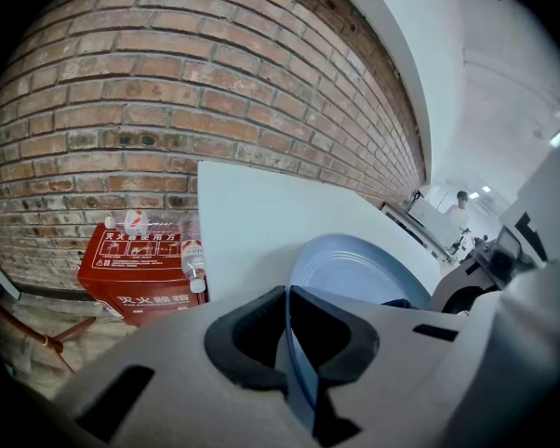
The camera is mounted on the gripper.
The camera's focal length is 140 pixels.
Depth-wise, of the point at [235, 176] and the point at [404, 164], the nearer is the point at [235, 176].
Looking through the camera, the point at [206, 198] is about 21.7cm away.
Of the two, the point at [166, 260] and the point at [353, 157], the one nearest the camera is the point at [166, 260].
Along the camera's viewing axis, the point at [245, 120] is 32.4cm out.
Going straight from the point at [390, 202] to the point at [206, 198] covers 182.0cm.
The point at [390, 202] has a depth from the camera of 135.8cm.
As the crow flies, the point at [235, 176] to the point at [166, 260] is 28.7cm.
